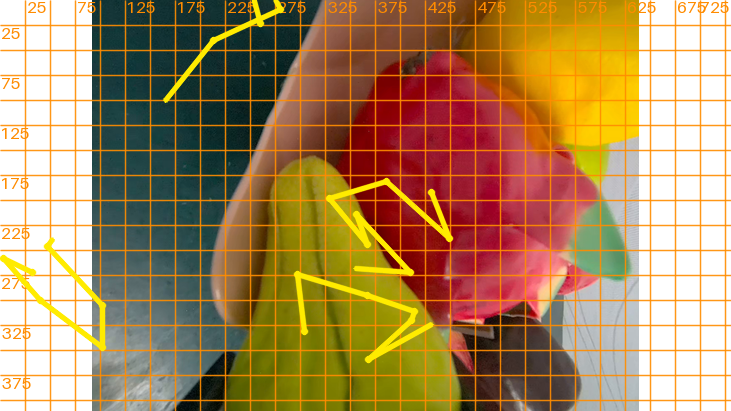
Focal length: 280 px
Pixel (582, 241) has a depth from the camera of 89 mm.
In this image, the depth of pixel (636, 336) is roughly 421 mm.
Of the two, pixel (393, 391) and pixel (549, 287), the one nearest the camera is pixel (393, 391).
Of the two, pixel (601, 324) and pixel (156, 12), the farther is pixel (601, 324).
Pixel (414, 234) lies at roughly 91 mm from the camera.
